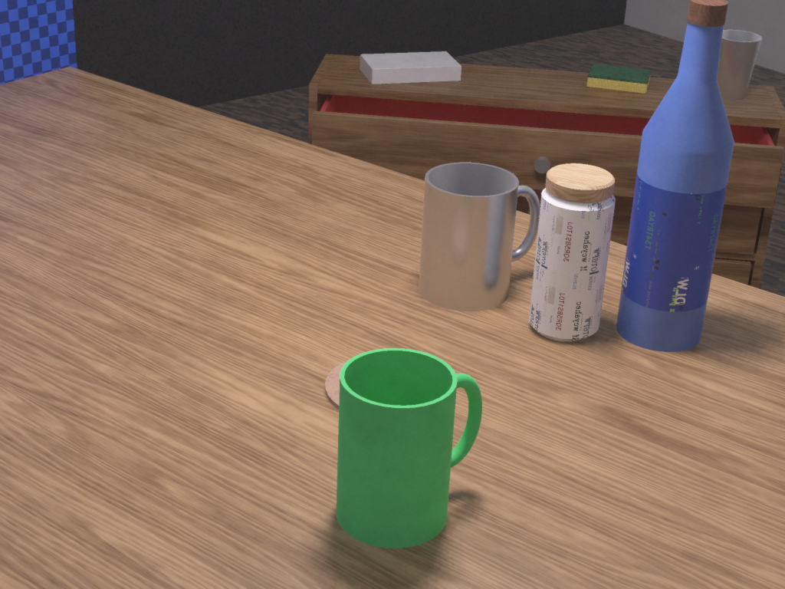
(1) I need the actual distance from the mug at pixel <399, 445> to the jar at pixel <572, 251>, not the on-screen one. Give it in meters. Number only.
Solution: 0.33
(2) What's the depth to the mug at pixel <399, 445>? Give it in meters. Number only.
Solution: 0.83
(3) Camera-to-jar at pixel <572, 251> range? Give it in meters. Number only.
Solution: 1.10
(4) the spot at <632, 320> or the spot at <259, 443> nearer to camera
Solution: spot at <259, 443>
(5) What distance separates the spot at <586, 307> from the camera? Give it in meters. Number only.
Solution: 1.12
(6) Is the spot at <573, 535> or the bottle at pixel <679, 197> the nearer one?
Solution: spot at <573, 535>
(7) Of the spot at <604, 273> and the spot at <213, 34>, which one is farther from the camera?
Solution: spot at <213, 34>
